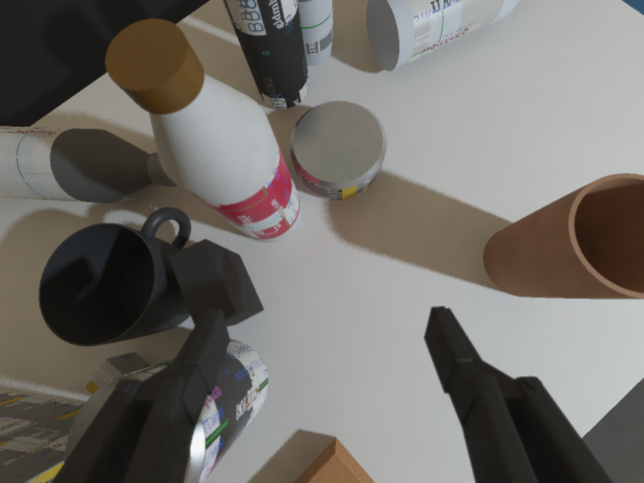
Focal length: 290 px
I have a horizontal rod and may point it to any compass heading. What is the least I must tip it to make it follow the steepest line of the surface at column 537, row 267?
88 deg.

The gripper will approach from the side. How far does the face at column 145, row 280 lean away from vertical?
90 deg.

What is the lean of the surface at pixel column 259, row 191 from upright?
1 deg.

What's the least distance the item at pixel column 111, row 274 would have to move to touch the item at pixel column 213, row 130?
0.03 m.

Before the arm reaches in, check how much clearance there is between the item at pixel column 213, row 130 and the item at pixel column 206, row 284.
0.02 m.

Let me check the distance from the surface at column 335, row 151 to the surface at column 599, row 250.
0.21 m.

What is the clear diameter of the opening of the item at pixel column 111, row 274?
0.08 m.

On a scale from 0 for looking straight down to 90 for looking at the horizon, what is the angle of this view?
13 deg.

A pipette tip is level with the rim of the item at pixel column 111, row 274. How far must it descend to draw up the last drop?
0.07 m.

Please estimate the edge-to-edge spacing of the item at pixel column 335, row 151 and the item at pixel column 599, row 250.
0.11 m.

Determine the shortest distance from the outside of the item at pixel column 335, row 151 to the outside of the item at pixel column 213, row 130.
0.01 m.

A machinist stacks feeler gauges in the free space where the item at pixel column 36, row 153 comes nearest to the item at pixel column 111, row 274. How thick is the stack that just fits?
0.03 m.

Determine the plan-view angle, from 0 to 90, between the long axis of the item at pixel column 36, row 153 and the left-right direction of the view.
4 deg.

